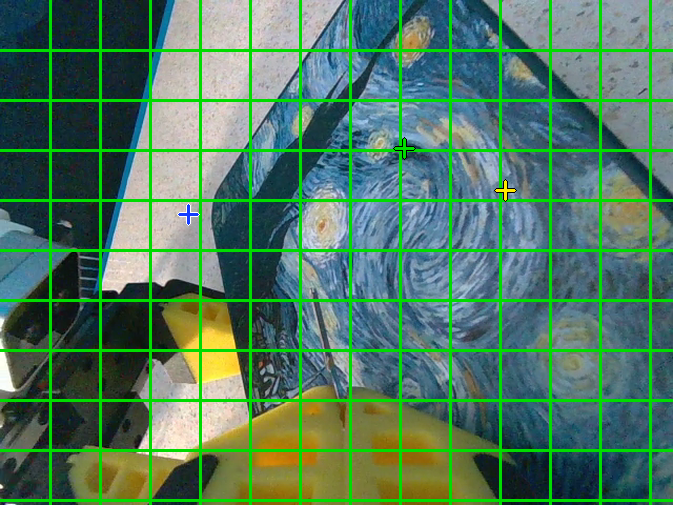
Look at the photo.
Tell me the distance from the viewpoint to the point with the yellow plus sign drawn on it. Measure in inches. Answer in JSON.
{"result_in": 3.2}

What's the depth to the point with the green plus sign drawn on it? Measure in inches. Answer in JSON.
{"result_in": 4.1}

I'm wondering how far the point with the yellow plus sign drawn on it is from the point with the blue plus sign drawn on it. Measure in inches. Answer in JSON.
{"result_in": 14.3}

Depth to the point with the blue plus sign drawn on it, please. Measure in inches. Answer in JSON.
{"result_in": 15.7}

